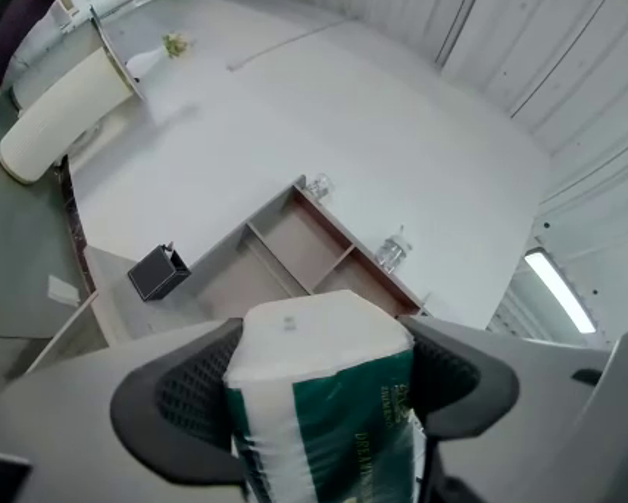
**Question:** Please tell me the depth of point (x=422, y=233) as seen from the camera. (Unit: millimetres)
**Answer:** I'd estimate 871 mm.

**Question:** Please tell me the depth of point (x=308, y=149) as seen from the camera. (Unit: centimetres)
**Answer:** I'd say 94.9 cm.

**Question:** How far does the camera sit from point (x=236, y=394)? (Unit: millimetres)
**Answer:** The camera is 79 mm from point (x=236, y=394).

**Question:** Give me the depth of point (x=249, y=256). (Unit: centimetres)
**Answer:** I'd estimate 82.1 cm.

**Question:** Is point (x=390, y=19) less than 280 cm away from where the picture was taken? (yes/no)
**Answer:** Yes.

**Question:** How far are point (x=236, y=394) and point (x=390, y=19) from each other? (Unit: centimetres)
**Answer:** Roughly 230.4 cm in a straight line.

